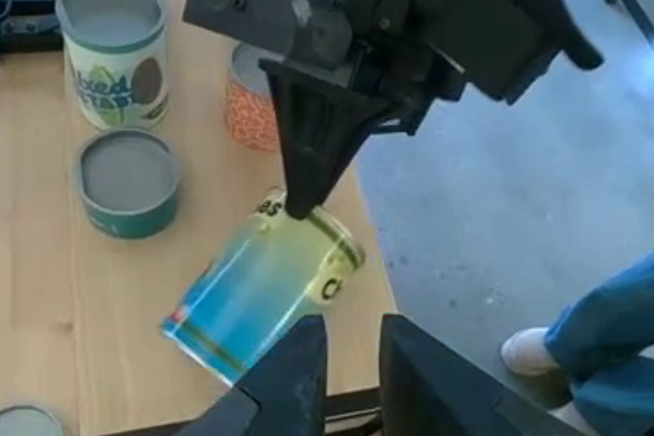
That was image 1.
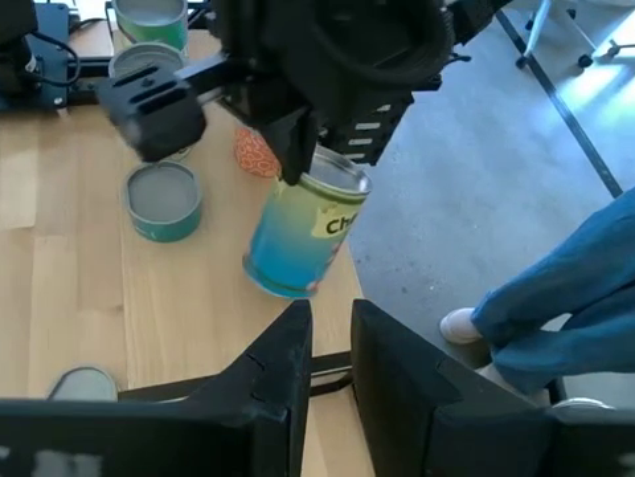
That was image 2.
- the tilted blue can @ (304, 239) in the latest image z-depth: 304 mm
